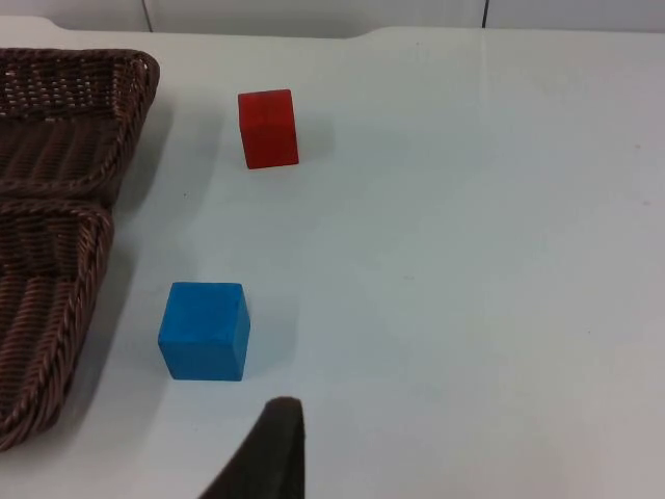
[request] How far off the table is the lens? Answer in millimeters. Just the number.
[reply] 383
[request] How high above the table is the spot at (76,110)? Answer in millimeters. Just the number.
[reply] 22
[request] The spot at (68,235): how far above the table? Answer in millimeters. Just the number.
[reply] 48
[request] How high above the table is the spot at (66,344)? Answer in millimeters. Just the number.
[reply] 63
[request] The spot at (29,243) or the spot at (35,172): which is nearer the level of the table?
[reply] spot at (35,172)
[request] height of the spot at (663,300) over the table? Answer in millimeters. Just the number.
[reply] 0
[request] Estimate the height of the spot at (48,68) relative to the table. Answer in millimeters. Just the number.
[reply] 59
